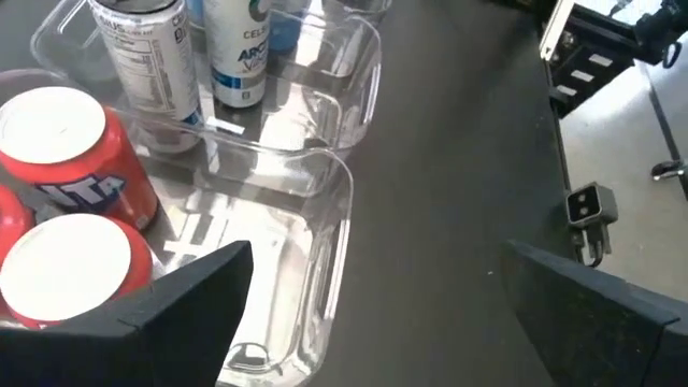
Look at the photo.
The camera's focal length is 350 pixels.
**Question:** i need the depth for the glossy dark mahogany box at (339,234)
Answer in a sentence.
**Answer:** I'd need a view that shows the glossy dark mahogany box, and this one doesn't.

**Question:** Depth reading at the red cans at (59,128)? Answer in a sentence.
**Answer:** The camera depth at the red cans at (59,128) is 197 millimeters.

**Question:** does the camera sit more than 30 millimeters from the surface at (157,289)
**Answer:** Yes

